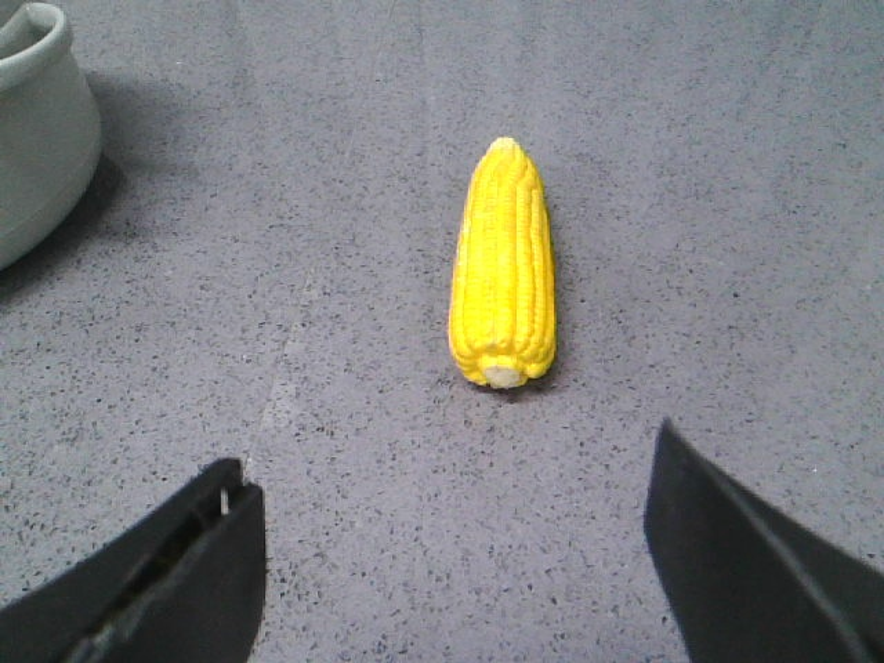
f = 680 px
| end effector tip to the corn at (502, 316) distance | 19 cm |
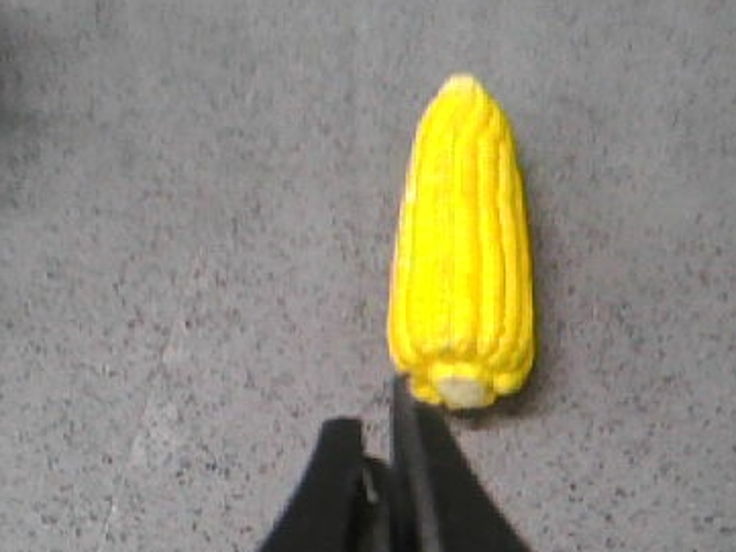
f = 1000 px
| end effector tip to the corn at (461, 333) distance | 21 cm |
